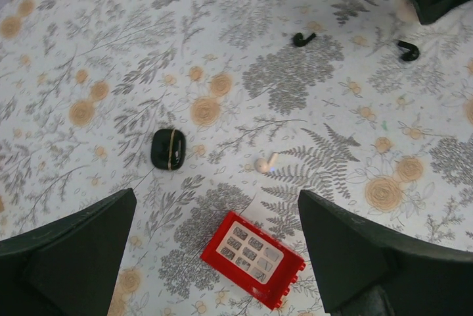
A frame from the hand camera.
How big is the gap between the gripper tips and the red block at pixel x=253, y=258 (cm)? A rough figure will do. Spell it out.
twenty-two centimetres
